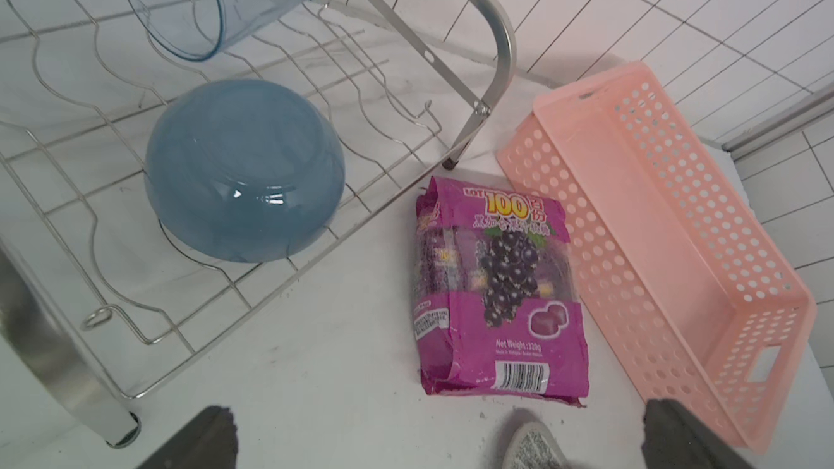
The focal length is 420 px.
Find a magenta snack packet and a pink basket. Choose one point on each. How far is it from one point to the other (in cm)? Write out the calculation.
Magenta snack packet: pixel (499, 333), depth ≈ 31.3 cm
Pink basket: pixel (697, 299), depth ≈ 52.1 cm
Difference in the image plane ≈ 28.5 cm
Depth difference = 52.1 − 31.3 = 20.8 cm
Distance = √(difference in the image plane² + depth difference²) = √(28.5² + 20.8²) = 35.3 cm
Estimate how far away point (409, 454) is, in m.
0.30
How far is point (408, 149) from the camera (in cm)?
41.3
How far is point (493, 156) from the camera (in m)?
0.47
